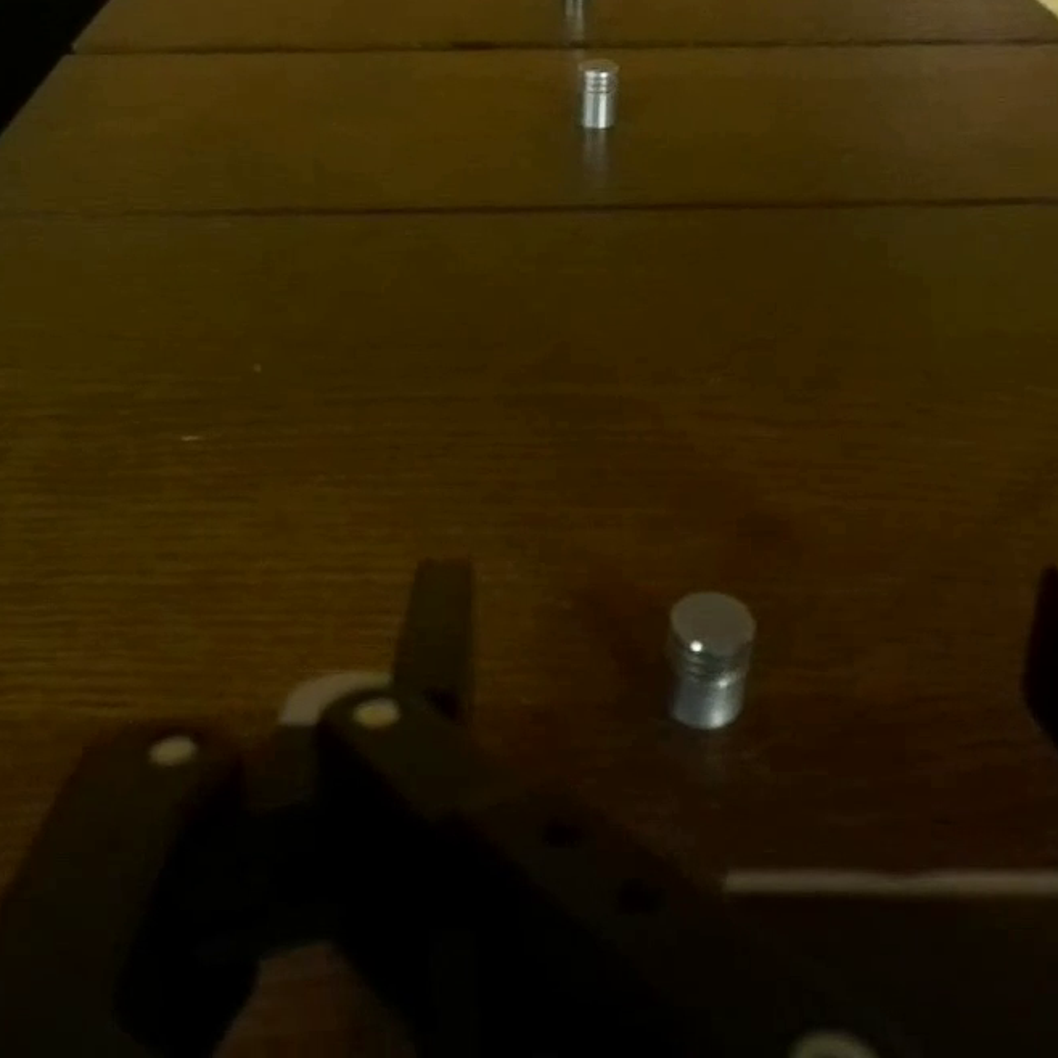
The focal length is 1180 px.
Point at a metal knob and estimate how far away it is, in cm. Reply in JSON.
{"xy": [706, 663], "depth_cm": 16.5}
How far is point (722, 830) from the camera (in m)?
0.158
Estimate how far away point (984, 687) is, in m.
0.177
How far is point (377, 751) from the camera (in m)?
0.111
